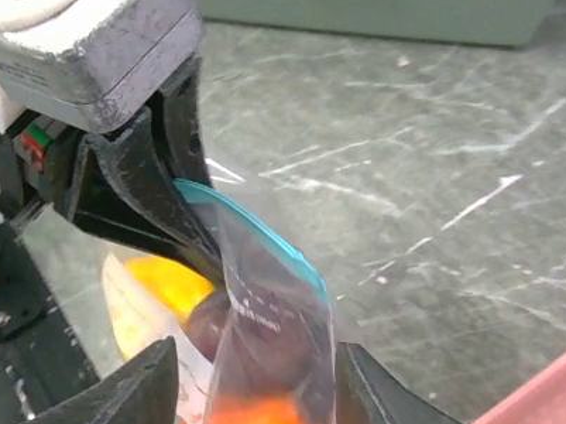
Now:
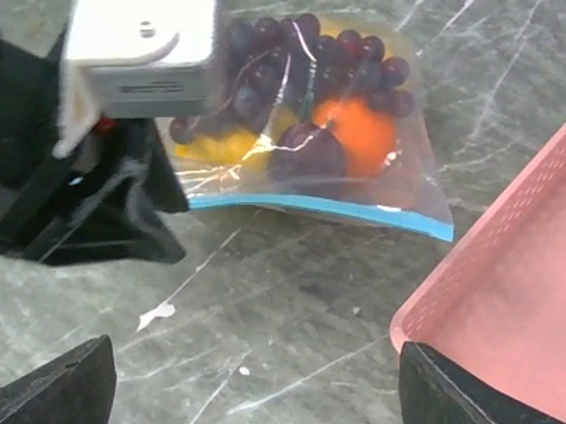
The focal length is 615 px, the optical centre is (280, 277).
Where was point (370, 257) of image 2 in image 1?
[455, 350]
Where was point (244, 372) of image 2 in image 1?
out of view
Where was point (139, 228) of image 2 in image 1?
moved
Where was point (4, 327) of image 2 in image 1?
hidden
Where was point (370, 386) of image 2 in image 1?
out of view
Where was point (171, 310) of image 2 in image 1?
hidden
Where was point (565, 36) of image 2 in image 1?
out of view
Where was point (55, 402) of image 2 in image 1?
on the gripper
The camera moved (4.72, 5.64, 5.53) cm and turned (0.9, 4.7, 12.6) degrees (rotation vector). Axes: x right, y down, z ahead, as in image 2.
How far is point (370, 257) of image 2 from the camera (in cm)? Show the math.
Match in image 1: (455, 350)
Lens distortion: small
With the camera's turn undone = (455, 350) rotated by (-0.9, -4.7, -12.6) degrees = (415, 324)
Shift in y = 324 − 257 = 67 px
Pixels from centre = 324 − 277 = 47 px
Depth = (focal length × move down − pixels from centre × move ahead) ÷ shift = (615 × 5.64 − 47 × 5.53) ÷ 67 = (3468.6 − 259.91) ÷ 67 = 3208.69 ÷ 67 = 47.9 cm
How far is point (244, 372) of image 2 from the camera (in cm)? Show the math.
Match in image 1: out of view, so can't triangulate
Depth by eye ≈ 44.9 cm
